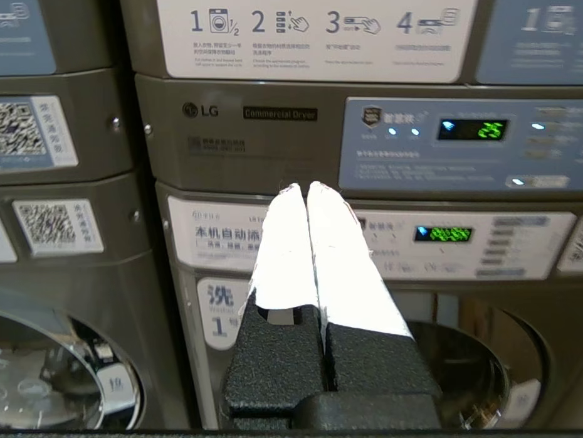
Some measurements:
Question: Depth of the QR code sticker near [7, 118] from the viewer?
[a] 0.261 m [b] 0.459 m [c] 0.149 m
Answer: [b]

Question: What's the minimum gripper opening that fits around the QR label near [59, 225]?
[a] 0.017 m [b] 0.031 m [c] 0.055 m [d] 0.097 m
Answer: [d]

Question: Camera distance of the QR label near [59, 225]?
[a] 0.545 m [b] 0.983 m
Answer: [a]

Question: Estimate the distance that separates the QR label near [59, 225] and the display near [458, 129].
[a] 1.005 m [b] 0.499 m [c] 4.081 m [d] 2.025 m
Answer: [b]

